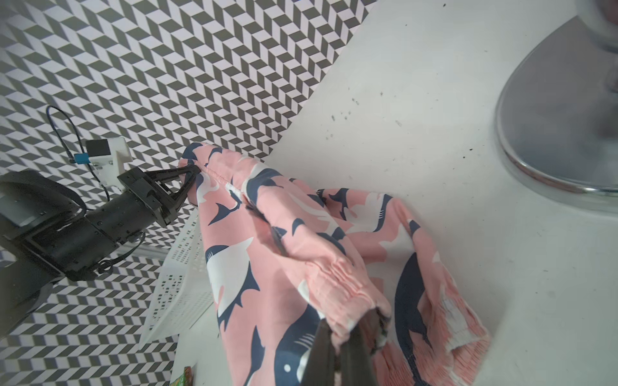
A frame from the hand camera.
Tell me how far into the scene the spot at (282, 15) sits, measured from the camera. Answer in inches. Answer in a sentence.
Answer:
Relative to the camera, the spot at (282, 15) sits at a depth of 17.8 in.
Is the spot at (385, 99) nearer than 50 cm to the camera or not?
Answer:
yes
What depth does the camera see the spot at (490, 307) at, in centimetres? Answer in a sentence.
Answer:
From the viewpoint of this photo, the spot at (490, 307) is 16.1 cm away.
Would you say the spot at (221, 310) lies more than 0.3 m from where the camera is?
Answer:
no
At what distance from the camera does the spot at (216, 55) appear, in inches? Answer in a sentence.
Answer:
The spot at (216, 55) has a depth from the camera of 18.7 in.
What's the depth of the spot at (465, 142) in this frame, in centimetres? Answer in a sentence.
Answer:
The spot at (465, 142) sits 21.3 cm from the camera.
